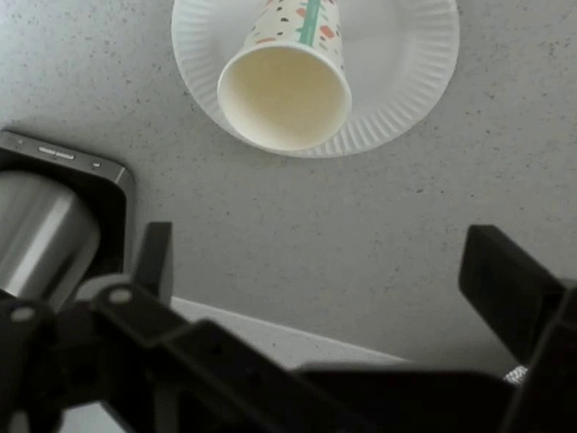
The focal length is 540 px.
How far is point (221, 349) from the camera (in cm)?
9.2
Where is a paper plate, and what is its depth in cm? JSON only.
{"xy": [203, 28], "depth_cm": 43.3}
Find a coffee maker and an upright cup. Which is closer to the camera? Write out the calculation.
Coffee maker: at (23, 227), depth ≈ 52.9 cm
Upright cup: at (286, 75), depth ≈ 33.2 cm
Compare the depths: 33.2 < 52.9
Closer to the camera: upright cup
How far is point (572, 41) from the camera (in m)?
0.38
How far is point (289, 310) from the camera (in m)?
0.70
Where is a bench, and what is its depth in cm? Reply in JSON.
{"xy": [328, 235], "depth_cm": 57.9}
